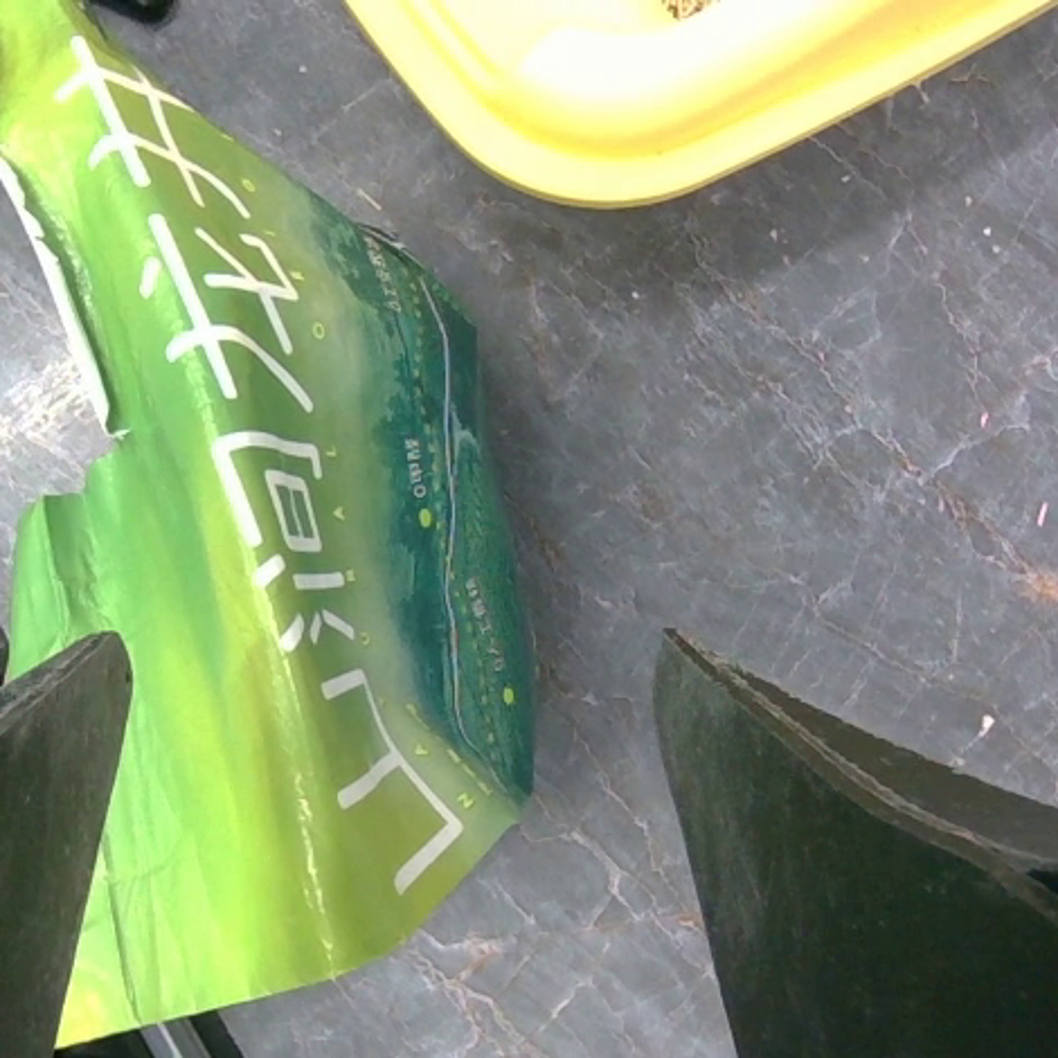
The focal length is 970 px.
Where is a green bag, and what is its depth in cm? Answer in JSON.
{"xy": [239, 563], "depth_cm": 17.9}
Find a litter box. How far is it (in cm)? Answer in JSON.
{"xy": [665, 88], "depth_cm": 27.0}
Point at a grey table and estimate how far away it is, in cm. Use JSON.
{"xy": [915, 451], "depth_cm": 36.5}
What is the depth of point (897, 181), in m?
0.36
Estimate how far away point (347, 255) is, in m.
0.25
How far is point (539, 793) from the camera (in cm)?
38.4
